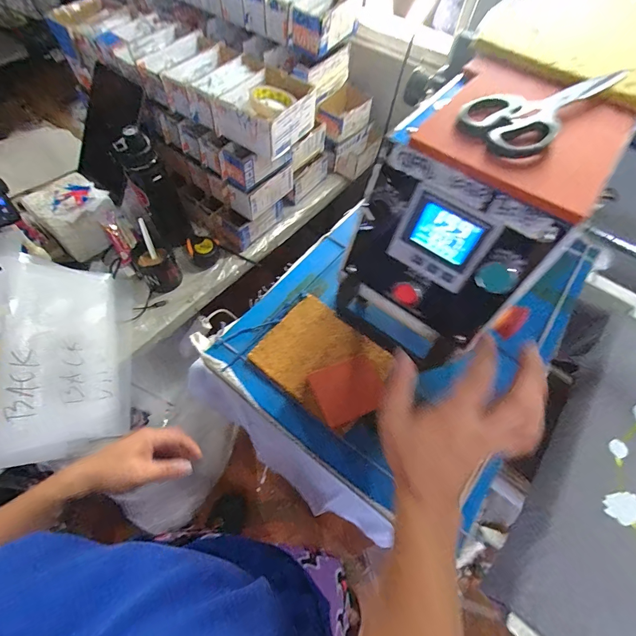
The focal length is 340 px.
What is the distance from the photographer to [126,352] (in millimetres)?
738

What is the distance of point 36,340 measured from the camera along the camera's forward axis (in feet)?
1.930

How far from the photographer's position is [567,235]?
9.32 inches

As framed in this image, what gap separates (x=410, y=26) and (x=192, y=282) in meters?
1.204

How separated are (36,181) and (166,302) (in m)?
0.529

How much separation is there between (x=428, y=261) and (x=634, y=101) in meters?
0.220

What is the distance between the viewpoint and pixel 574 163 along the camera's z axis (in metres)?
0.249

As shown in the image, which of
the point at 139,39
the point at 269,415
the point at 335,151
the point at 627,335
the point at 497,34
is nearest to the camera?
the point at 497,34

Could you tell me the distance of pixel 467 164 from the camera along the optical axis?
9.68 inches

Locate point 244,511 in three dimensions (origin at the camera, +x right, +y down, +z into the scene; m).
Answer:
(-0.276, 0.728, 1.283)

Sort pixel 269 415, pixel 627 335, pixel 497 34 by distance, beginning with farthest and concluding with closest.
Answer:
1. pixel 627 335
2. pixel 269 415
3. pixel 497 34

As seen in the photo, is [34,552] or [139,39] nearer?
[34,552]

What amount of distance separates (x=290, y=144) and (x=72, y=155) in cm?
59.0

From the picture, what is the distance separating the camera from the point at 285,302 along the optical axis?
0.540 metres

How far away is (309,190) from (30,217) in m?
0.683

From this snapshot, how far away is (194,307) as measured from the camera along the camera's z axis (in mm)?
810

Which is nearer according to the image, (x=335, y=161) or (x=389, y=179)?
(x=389, y=179)

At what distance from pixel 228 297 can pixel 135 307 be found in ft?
0.690

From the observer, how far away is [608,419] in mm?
568

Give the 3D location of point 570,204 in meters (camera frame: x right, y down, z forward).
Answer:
(0.171, -0.077, 0.231)

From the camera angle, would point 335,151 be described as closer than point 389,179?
No

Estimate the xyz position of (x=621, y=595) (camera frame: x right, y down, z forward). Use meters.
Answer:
(0.402, 0.368, 0.453)

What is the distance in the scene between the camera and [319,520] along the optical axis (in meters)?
1.263
